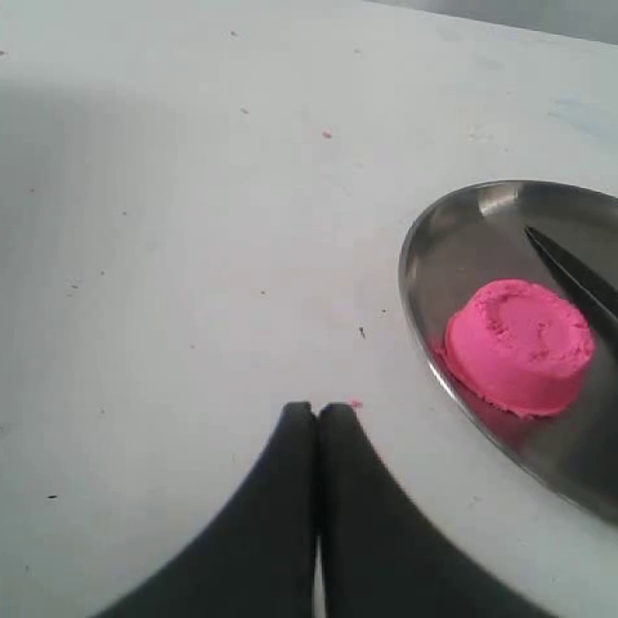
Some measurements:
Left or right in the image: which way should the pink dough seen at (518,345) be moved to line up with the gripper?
left

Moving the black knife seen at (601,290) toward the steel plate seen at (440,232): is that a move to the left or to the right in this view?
left

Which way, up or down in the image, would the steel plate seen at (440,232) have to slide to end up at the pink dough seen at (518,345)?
down

